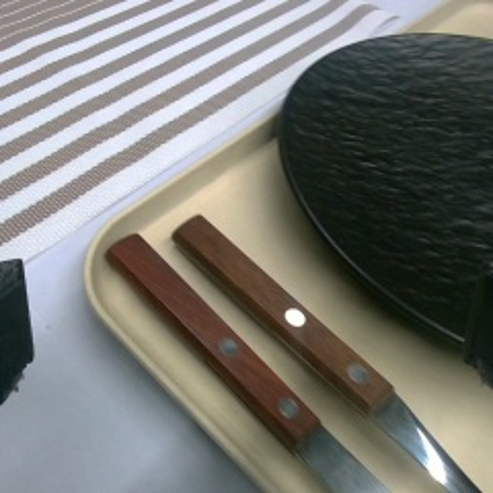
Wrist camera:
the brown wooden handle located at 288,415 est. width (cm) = 1.3
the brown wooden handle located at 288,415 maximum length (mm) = 95
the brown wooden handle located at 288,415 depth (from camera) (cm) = 13.8
